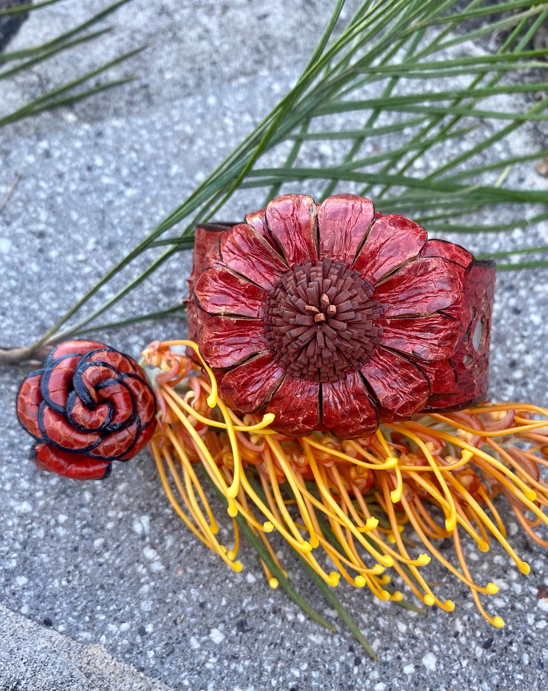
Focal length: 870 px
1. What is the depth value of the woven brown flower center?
190 mm.
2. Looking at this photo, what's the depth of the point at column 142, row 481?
246 mm.
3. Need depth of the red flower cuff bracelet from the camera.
191 mm.
